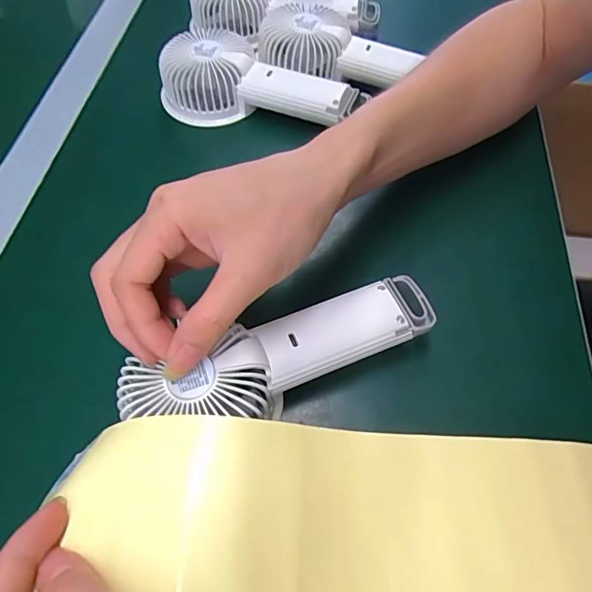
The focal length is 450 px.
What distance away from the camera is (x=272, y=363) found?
0.240 metres

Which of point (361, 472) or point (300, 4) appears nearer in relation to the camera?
point (361, 472)

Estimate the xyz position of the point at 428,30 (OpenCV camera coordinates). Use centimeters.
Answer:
(42.9, -86.4, 146.9)

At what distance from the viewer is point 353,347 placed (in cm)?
24.9

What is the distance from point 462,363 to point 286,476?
5.24 inches

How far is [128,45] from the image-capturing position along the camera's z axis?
0.471 metres

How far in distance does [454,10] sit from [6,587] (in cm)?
176.6

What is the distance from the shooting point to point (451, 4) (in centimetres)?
143.0

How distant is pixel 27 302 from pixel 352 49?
0.322 meters

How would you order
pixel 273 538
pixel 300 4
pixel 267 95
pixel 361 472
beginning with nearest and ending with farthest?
pixel 273 538 < pixel 361 472 < pixel 267 95 < pixel 300 4

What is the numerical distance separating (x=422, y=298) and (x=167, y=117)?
270 mm

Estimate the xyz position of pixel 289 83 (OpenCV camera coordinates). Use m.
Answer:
(-0.005, -0.174, 0.370)

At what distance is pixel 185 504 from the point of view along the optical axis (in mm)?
196

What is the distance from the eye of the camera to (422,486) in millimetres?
224

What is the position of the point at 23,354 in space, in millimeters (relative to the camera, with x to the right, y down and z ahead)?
(-170, 37, 283)

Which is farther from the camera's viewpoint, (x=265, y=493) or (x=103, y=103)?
(x=103, y=103)

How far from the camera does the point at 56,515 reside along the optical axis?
0.188m

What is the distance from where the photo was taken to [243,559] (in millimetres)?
187

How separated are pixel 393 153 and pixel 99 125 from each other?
0.268 m

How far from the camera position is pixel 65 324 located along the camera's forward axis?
291mm

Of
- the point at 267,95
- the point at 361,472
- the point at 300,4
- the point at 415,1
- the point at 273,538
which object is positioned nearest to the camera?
the point at 273,538

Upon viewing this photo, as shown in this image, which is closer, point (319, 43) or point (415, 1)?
point (319, 43)

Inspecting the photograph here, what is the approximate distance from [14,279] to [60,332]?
5.5 cm
